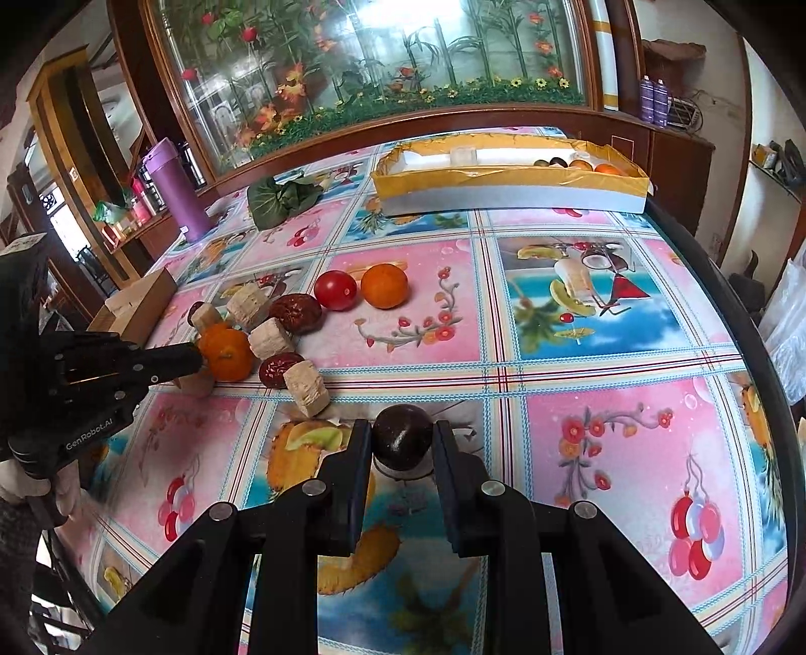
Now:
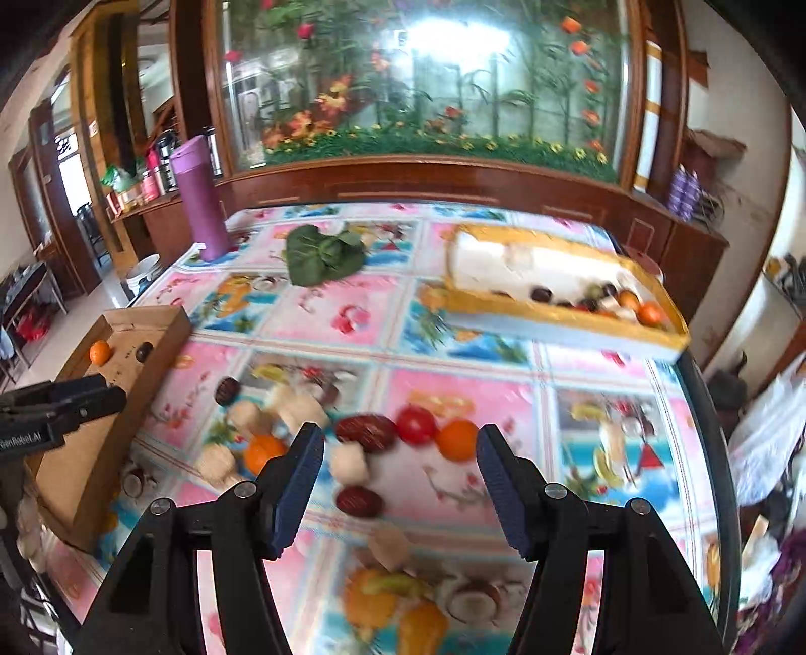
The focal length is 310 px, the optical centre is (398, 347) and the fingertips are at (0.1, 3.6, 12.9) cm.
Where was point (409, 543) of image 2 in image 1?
[333, 389]
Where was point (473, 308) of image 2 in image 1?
[402, 190]
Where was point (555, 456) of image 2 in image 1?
[499, 290]
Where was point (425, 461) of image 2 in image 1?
[356, 316]
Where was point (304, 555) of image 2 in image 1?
[240, 423]
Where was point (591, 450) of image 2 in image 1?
[545, 283]
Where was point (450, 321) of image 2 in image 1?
[389, 212]
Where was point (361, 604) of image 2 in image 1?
[284, 463]
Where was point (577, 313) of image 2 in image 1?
[509, 169]
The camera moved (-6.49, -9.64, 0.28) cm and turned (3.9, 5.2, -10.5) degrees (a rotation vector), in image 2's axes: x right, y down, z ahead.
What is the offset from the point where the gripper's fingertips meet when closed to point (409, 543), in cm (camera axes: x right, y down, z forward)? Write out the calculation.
Same point in image 1: (333, 389)
Lens distortion: too large to triangulate
Depth ≈ 17.0 cm
Right of the camera ≈ 0.7 cm
Down from the camera ≈ 12.5 cm
From the fingertips = (right, down, depth) - fingertips = (0.7, 12.5, 17.0) - (0.1, 3.6, 12.9) = (0.6, 8.9, 4.1) cm
Is that point where the fingertips would close? no
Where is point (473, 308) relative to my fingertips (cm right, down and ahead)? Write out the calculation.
Same point in image 1: (402, 190)
Lens distortion: too large to triangulate
Depth ≈ 27.7 cm
Right of the camera ≈ 6.9 cm
Down from the camera ≈ -3.6 cm
From the fingertips = (right, down, depth) - fingertips = (6.9, -3.6, 27.7) - (0.1, 3.6, 12.9) = (6.8, -7.2, 14.8) cm
Is that point where the fingertips would close? no
